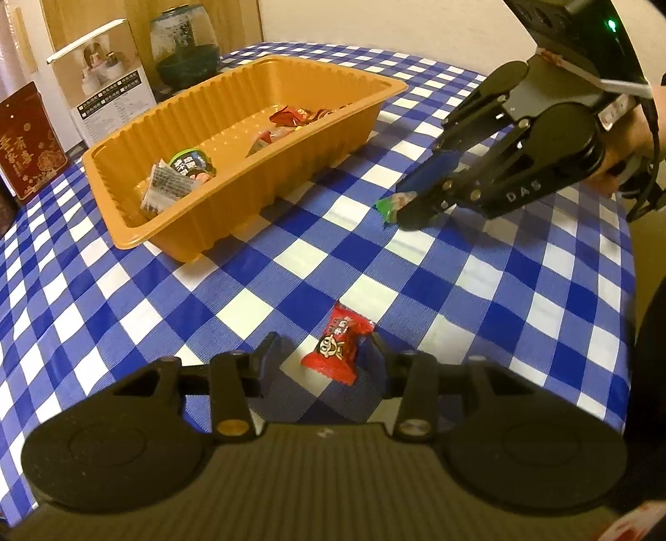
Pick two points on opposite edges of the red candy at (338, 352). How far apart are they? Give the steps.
True size ≈ 3.7 cm
Endpoints: (325, 375), (360, 315)
Apparent size = √((360 - 325)² + (375 - 315)²) = 69 px
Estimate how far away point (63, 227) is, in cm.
26.1
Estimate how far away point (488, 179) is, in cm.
14.8
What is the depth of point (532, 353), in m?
0.155
